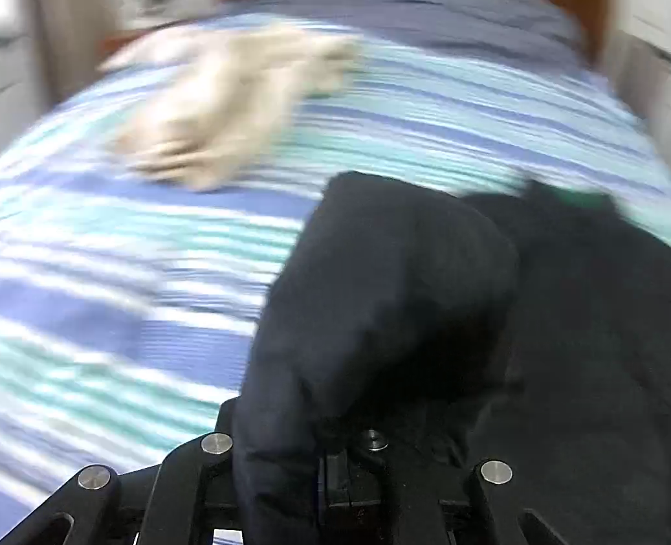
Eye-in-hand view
Query: Does the spot at (536, 142) sit beyond the 39 centimeters mark from the camera?
Result: yes
Query: Does the spot at (356, 14) sit beyond the 66 centimeters mark from the camera?
Result: yes
Query: Does the spot at (86, 288) sit beyond the 20 centimeters mark from the camera?
Result: yes
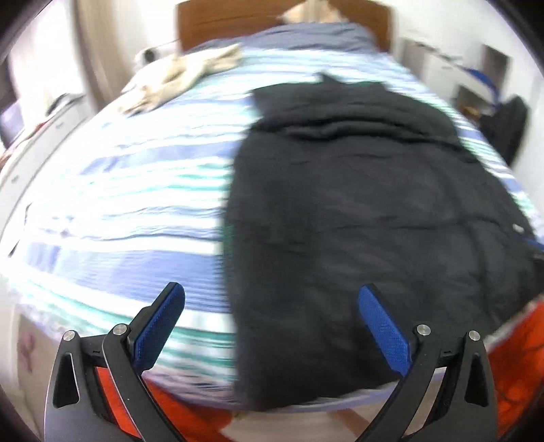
Query: Does the spot at (205, 393) sit beyond the 30 centimeters mark from the camera?
Result: no
Query: Does the spot at (190, 317) sit beyond the 40 centimeters mark from the camera?
Result: no
Query: Does the spot at (260, 134) sit beyond the 47 centimeters mark from the camera?
Result: no
